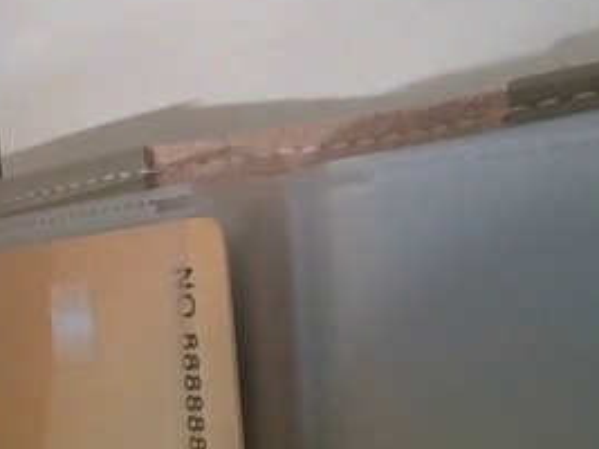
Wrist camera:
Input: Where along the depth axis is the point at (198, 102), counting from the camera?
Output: It's about 11.3 cm away.
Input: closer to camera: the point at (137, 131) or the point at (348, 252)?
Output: Closer: the point at (348, 252)
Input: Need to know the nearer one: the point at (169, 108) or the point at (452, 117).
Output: The point at (452, 117) is nearer.
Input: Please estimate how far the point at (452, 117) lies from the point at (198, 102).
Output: It's about 3.5 cm.
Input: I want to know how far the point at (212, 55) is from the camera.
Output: Looks like 11.2 cm.
